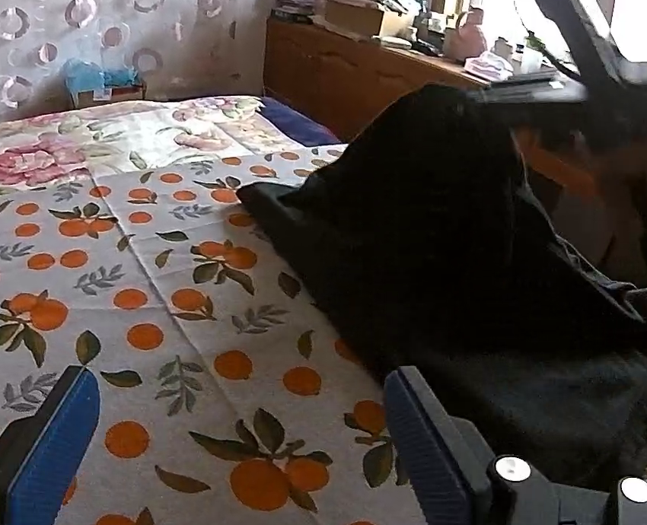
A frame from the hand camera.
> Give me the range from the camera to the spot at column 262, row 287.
I'd estimate 30.8cm.
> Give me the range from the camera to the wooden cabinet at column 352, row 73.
I'd estimate 182.9cm.
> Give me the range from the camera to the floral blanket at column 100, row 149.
I'd estimate 101.2cm.
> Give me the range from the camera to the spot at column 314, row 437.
I'd estimate 21.9cm.
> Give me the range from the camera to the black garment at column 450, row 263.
I'd estimate 30.6cm.
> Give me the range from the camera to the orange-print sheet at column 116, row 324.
I'd estimate 25.0cm.
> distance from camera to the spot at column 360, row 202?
33.4cm or so.
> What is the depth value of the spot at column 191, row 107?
Looks like 133.2cm.
